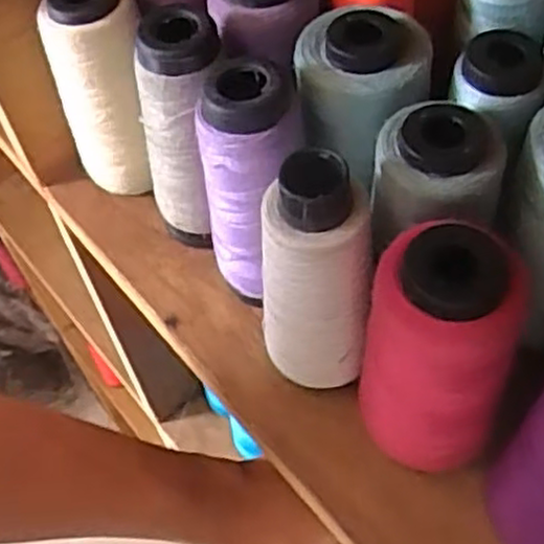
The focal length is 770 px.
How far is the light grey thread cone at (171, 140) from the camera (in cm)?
33.2
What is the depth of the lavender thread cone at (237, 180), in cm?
30.8
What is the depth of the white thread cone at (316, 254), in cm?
28.0
